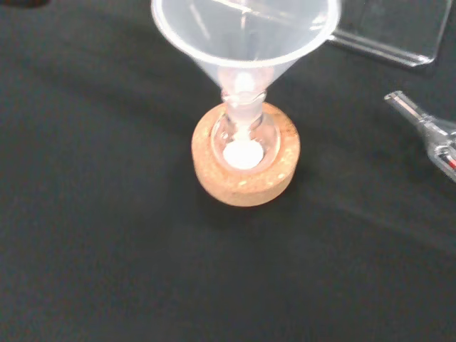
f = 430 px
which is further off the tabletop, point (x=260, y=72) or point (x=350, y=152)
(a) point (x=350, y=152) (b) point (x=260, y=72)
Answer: b
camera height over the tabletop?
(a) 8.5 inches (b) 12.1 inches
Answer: b
